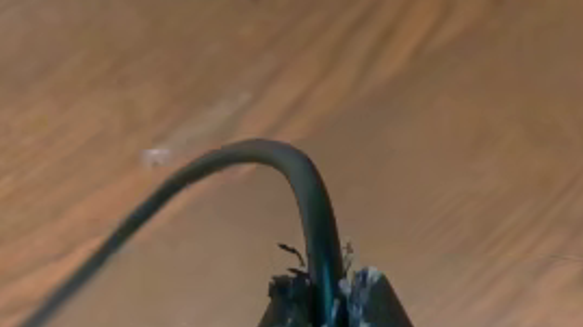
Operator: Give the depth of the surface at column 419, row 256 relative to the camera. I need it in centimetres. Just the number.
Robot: 45
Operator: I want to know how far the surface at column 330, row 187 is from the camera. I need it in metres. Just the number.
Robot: 0.46
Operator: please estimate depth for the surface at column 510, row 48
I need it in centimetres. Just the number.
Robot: 46
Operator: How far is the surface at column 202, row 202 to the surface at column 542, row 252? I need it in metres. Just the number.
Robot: 0.22
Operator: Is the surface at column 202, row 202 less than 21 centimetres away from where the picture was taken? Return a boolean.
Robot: false
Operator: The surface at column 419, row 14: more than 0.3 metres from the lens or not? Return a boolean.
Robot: true
